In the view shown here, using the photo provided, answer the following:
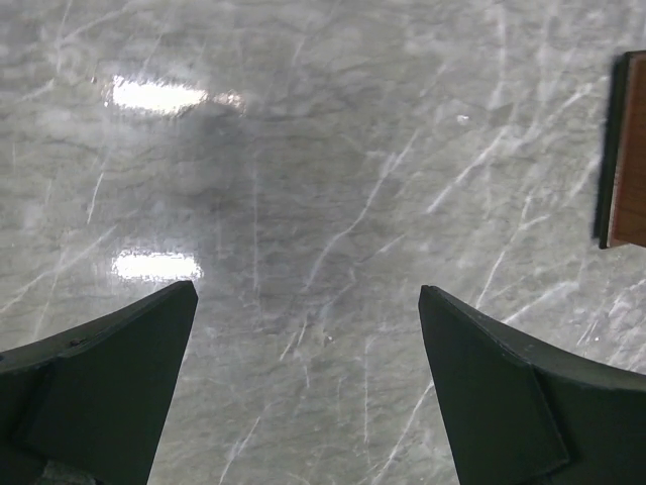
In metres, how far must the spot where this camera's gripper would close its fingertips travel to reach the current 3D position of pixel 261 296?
0.12

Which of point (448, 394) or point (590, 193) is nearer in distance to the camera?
point (448, 394)

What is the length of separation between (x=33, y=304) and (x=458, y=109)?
0.29 meters

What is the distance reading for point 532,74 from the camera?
272 millimetres

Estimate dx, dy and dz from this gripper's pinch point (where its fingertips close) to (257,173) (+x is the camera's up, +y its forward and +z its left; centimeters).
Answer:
(6.2, 9.4, 3.3)

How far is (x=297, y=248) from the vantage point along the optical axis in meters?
0.26

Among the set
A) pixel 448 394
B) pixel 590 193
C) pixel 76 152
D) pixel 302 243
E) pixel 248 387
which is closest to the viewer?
pixel 448 394

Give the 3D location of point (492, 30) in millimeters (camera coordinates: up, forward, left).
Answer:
(140, 256, -112)

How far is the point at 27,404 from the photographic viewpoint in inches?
2.61

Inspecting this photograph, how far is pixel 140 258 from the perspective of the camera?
9.44 inches

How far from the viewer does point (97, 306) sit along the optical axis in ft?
0.79

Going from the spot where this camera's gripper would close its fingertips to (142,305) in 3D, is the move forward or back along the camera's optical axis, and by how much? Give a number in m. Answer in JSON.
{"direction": "back", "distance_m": 0.035}

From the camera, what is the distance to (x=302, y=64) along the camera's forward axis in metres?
0.23

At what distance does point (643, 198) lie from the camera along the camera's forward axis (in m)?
0.29

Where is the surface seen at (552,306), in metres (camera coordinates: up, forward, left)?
(-0.053, 0.340, -0.200)

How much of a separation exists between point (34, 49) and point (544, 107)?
0.32 m

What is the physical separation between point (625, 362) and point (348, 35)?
404mm

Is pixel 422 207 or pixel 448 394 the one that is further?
pixel 422 207

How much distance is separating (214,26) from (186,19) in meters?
0.01

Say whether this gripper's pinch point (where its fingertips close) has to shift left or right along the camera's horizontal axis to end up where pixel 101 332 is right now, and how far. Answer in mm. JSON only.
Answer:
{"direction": "left", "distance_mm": 46}

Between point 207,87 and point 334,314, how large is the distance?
0.559 ft

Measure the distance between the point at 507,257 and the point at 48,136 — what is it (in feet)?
1.04

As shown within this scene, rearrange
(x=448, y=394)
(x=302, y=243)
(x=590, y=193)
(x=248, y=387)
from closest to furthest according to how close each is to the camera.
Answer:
(x=448, y=394), (x=302, y=243), (x=248, y=387), (x=590, y=193)

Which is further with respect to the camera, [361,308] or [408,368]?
[408,368]

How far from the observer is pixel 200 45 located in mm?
216

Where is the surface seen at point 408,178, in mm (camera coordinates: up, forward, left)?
(46, 271, -59)

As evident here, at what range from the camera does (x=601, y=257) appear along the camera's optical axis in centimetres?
33.9
